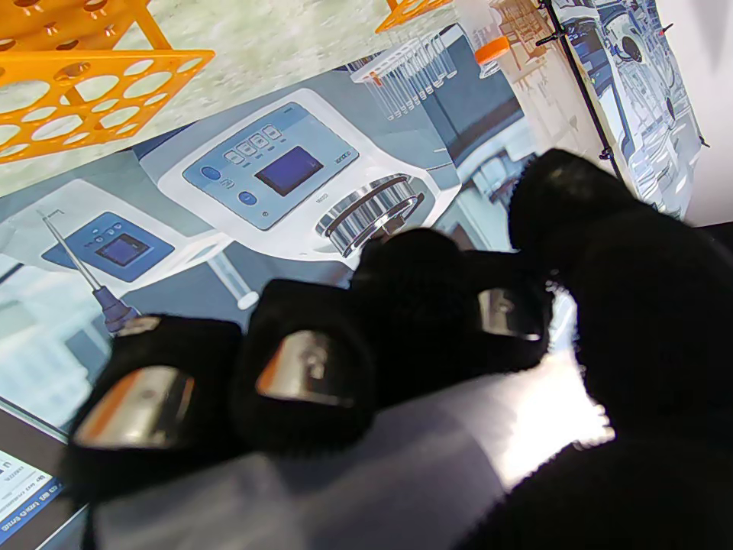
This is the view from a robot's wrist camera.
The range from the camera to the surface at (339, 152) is 89 cm.
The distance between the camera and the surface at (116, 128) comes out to 27 cm.
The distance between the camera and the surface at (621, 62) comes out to 177 cm.
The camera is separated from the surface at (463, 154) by 121 cm.
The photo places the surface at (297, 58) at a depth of 54 cm.
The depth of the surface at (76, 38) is 23 cm.
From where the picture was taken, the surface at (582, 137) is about 260 cm away.
